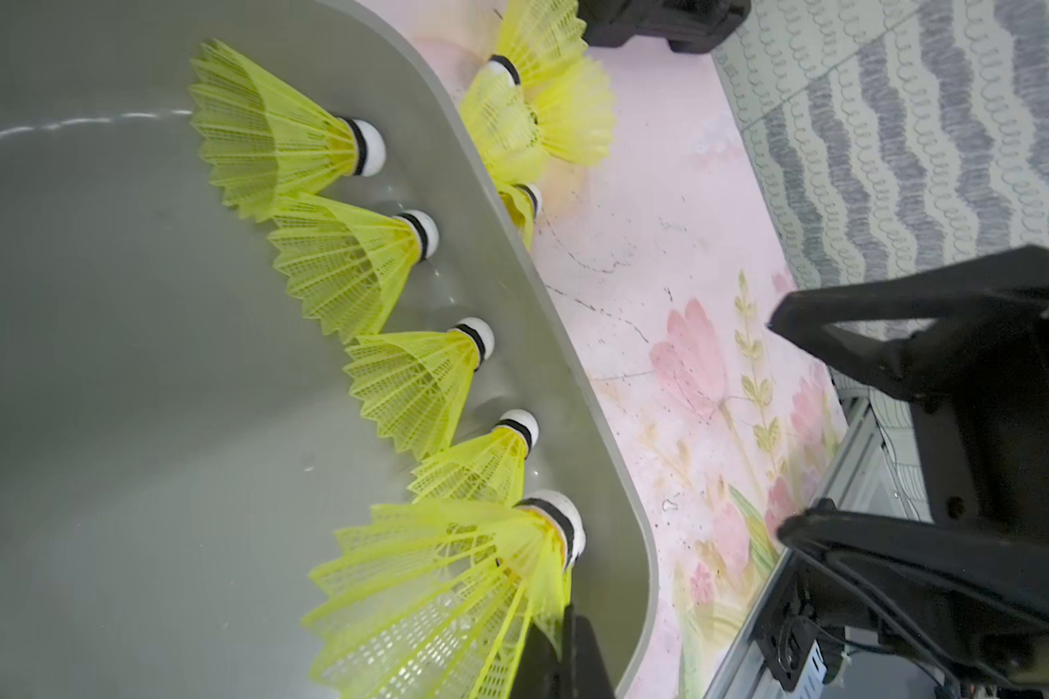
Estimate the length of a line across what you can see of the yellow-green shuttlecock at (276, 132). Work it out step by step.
Physical size ≈ 5.7 cm
Endpoints: (236, 206), (299, 92)
Apparent size = √((299 - 236)² + (206 - 92)²) = 130 px
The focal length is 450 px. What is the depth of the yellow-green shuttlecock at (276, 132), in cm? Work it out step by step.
Distance = focal length × physical size / apparent size = 450 × 5.7 / 130 = 19.7 cm
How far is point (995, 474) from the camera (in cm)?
15.3
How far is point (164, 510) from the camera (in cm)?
18.5
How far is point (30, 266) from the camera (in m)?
0.171
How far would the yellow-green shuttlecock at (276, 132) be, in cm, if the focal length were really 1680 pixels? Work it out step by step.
Distance = focal length × physical size / apparent size = 1680 × 5.7 / 130 = 73.7 cm
